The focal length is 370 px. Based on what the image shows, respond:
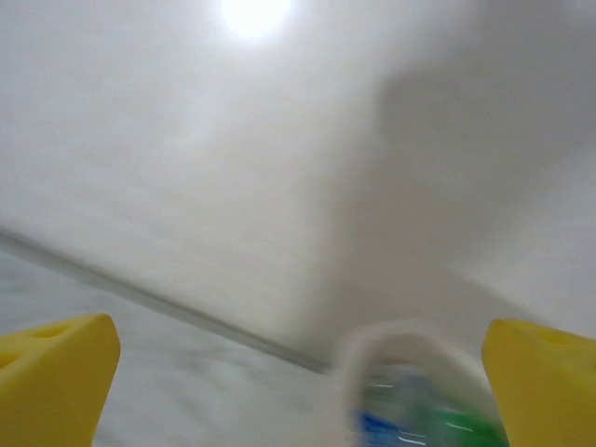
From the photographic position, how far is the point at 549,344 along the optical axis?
77 mm

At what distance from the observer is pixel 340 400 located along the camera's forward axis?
0.28 meters

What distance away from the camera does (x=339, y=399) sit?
0.28 metres

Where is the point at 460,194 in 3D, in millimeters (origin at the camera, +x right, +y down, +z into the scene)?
(230, -39, 511)

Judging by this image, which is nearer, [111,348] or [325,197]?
[111,348]

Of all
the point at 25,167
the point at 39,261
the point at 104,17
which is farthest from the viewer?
the point at 39,261

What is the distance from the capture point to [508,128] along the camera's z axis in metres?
0.46

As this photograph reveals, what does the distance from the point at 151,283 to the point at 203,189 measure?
220 millimetres

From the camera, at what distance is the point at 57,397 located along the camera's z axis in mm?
75

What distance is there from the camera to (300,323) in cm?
67.5

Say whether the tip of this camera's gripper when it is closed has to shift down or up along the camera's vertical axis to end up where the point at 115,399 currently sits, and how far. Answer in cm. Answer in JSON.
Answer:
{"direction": "down", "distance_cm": 20.5}

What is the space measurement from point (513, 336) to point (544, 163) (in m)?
0.49

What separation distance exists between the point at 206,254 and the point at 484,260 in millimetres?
445

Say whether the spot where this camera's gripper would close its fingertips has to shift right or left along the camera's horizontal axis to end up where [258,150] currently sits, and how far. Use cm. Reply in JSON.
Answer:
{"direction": "left", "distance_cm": 5.3}

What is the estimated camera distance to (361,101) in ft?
1.48

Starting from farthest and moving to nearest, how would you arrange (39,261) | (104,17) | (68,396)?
(39,261), (104,17), (68,396)

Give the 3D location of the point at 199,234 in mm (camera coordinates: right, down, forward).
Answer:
(-153, 19, 575)

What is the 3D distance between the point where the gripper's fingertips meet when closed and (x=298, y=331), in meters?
0.62

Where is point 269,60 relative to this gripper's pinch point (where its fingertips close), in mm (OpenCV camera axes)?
(-33, -222, 336)

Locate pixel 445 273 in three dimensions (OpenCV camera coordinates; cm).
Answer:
(24.2, 8.3, 59.0)

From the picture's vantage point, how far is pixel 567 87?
1.389ft

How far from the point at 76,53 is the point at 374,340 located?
48.1cm

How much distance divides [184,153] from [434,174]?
0.34 metres

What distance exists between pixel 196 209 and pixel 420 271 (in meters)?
0.37

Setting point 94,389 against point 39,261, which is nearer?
point 94,389

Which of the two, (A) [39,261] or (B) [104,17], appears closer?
(B) [104,17]

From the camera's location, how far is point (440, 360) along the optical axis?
420mm
